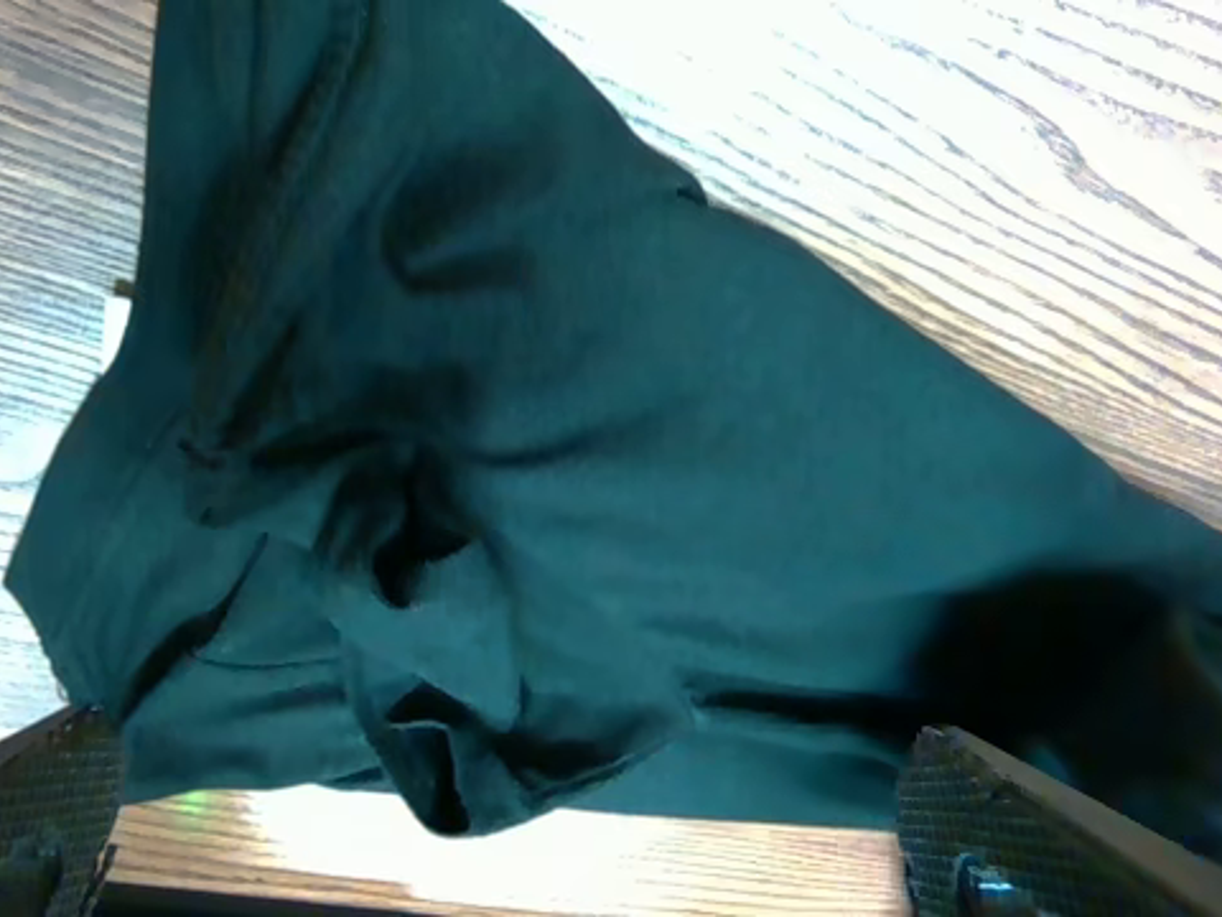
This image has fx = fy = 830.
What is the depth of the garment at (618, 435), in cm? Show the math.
Physical size ≈ 31.6 cm
Endpoints: (104, 374), (1166, 502)
Size in pixels = sqrt((1166 - 104)^2 + (502 - 374)^2) = 1070 px
Depth = focal length * physical size / size in pixels = 830 * 31.6 / 1070 = 24.5 cm
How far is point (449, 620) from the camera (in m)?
0.23
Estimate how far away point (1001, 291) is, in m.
0.22
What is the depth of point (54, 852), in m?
0.08
